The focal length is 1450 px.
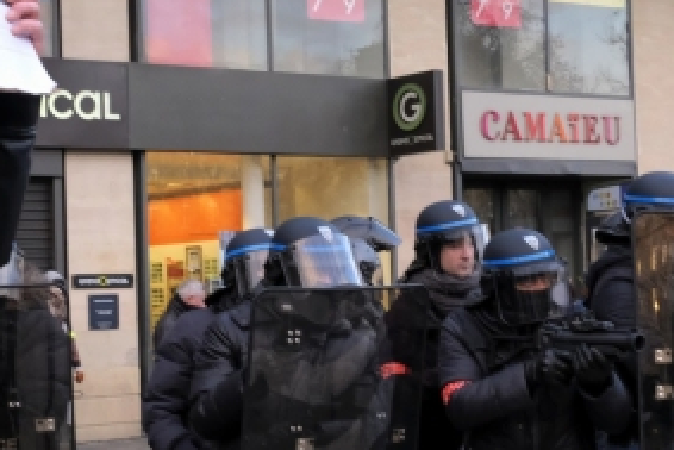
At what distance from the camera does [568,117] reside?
20480 mm

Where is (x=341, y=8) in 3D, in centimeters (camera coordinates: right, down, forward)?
(5, -274, 1845)

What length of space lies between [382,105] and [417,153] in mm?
771

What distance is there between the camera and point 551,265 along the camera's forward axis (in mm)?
5104

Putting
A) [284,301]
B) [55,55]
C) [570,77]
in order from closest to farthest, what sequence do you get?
[284,301] < [55,55] < [570,77]

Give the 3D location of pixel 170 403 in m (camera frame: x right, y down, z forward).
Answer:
(-0.61, 0.65, 5.26)

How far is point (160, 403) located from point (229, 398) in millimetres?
843

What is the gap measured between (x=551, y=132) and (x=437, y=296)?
580 inches

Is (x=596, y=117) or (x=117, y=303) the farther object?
(x=596, y=117)

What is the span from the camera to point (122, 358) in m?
16.1

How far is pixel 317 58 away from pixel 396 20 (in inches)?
53.2

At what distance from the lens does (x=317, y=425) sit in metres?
4.45

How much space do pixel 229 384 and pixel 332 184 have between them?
548 inches

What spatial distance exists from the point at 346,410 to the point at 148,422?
41.0 inches

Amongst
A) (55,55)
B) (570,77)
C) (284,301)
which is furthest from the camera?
(570,77)

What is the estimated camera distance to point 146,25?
54.8 feet

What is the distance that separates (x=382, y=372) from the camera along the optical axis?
15.3ft

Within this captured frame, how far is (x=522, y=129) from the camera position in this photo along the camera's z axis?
1995 centimetres

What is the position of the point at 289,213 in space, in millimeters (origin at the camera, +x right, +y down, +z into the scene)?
(-595, -148, 18054)

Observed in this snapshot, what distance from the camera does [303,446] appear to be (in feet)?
14.5

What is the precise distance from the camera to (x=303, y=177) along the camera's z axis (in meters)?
18.1

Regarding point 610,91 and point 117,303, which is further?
point 610,91

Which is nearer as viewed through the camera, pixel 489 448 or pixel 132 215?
pixel 489 448
